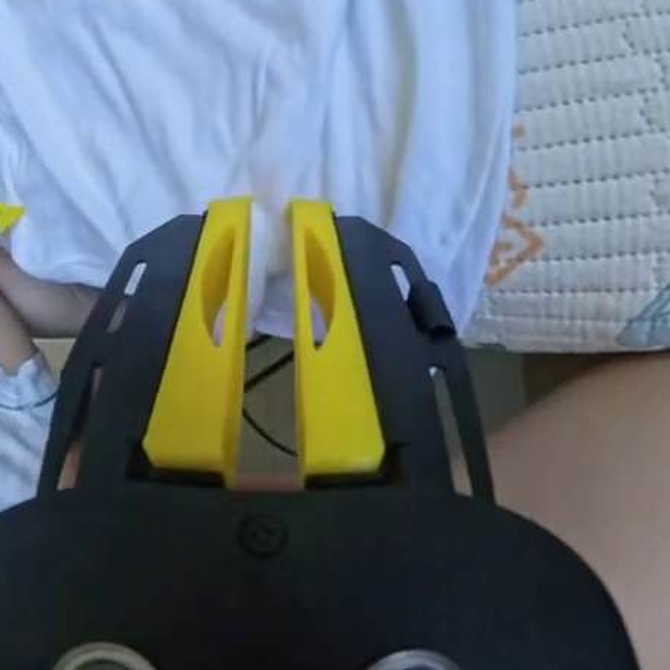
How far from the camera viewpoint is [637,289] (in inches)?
5.25

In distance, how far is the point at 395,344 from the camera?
0.08 m

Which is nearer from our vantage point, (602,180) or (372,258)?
(372,258)

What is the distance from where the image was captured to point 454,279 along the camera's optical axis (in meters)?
0.16

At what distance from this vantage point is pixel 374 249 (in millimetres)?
100

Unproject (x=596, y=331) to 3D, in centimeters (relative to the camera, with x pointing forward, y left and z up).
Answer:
(15.3, -10.3, -0.4)

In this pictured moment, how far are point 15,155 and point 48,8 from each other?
0.14 metres

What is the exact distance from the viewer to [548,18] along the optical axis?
0.11 m

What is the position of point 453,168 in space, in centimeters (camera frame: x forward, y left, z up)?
(14.3, -4.5, 5.8)

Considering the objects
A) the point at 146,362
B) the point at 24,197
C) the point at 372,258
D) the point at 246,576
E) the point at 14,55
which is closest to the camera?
the point at 246,576

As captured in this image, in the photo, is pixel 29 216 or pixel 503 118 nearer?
pixel 503 118

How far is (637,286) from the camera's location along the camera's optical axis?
0.435 ft

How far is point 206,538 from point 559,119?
152 mm

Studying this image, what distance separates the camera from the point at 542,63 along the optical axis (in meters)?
0.12

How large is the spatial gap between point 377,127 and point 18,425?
39.5cm

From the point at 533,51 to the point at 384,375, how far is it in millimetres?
125

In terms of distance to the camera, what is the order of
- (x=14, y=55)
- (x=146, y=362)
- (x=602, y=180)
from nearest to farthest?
1. (x=146, y=362)
2. (x=602, y=180)
3. (x=14, y=55)

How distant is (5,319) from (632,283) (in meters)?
0.53

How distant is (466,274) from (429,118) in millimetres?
61

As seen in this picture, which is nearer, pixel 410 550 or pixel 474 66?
pixel 410 550

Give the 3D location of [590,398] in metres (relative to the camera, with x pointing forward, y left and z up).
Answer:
(0.177, -0.115, -0.035)

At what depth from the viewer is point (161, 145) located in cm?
19.0

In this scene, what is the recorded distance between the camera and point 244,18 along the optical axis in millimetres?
146
